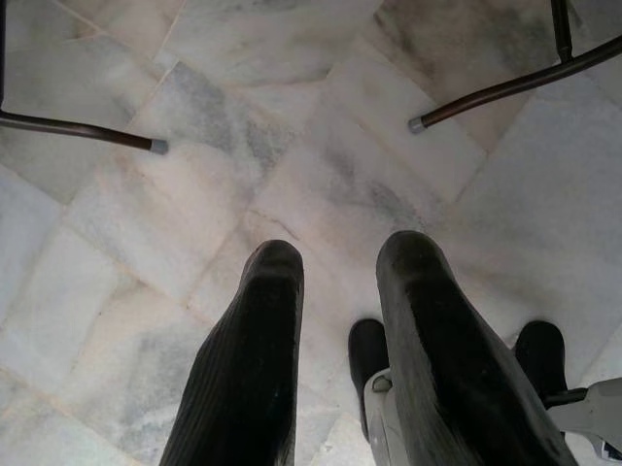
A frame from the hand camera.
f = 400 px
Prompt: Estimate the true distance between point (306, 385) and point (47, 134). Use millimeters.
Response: It comes to 622 mm.

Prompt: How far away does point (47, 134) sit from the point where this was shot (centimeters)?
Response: The depth is 68.8 cm.

